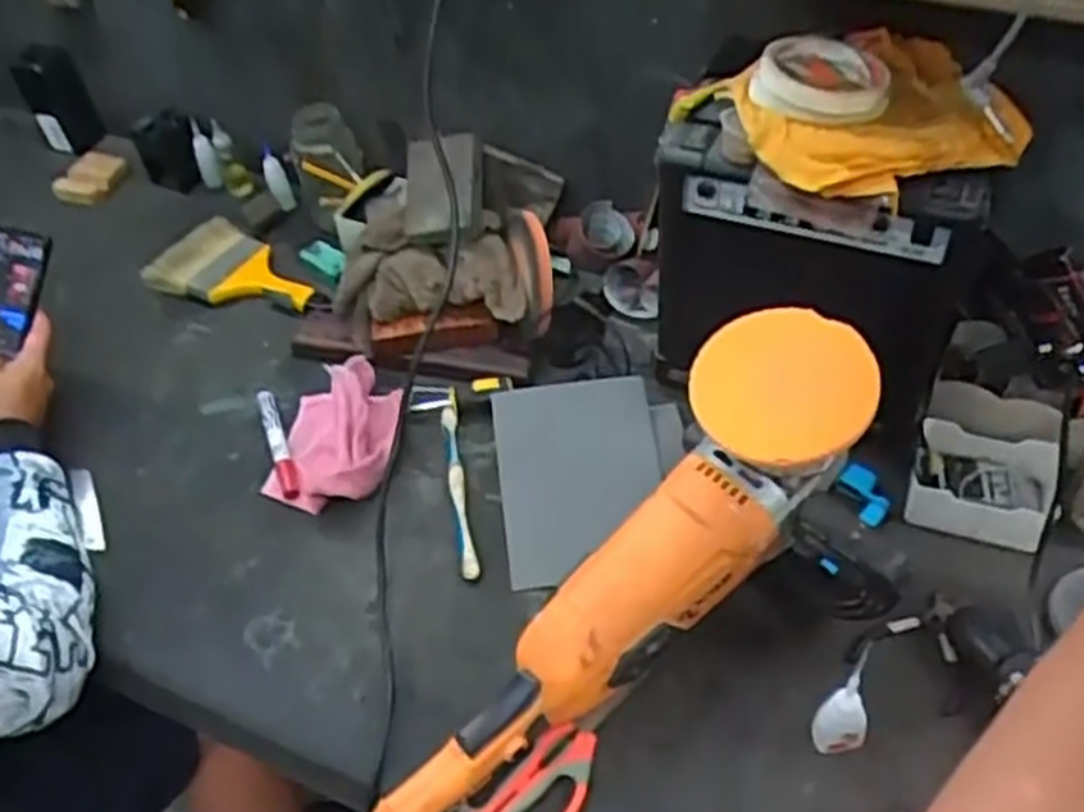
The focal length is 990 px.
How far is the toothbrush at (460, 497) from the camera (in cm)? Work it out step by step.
Edge pixels: (450, 391), (476, 580)
Real size across the line of sight: about 16.8 cm
Size in pixels = sqrt((476 - 450)^2 + (580 - 391)^2) = 191 px
Distance from the camera = focal length * real size / size in pixels = 990 * 16.8 / 191 = 87.1 cm
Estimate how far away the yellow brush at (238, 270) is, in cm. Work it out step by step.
Edge pixels: (154, 258), (314, 295)
Real size across the line of sight: about 18.1 cm
Size in pixels = sqrt((314 - 154)^2 + (295 - 258)^2) = 164 px
Distance from the camera = focal length * real size / size in pixels = 990 * 18.1 / 164 = 109.3 cm
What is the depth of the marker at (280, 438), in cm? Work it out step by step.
Edge pixels: (262, 390), (294, 499)
Real size across the line of sight: about 10.6 cm
Size in pixels = sqrt((294 - 262)^2 + (499 - 390)^2) = 114 px
Distance from the camera = focal length * real size / size in pixels = 990 * 10.6 / 114 = 92.1 cm
